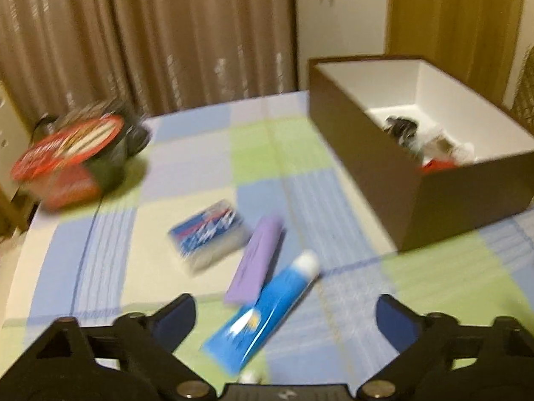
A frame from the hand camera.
Operator: Give me the width of the purple tube at [249, 279], please.
Robot: 1.2 inches.
Operator: So how far away from us is the brown box at [421, 208] in this picture?
Robot: 11.5 inches.
